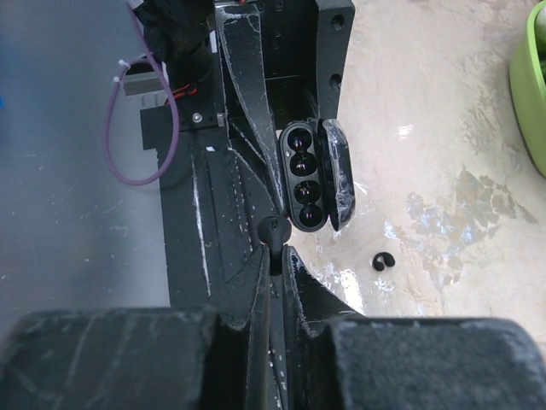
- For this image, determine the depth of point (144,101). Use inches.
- I'd estimate 19.4 in.
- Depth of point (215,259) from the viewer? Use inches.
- Somewhere near 16.8 in.
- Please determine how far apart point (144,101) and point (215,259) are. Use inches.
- Approximately 10.2 in.
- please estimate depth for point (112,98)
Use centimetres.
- It's roughly 49.1 cm from the lens.
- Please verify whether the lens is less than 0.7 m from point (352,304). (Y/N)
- Y
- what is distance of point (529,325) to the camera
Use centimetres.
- 40.4 cm.
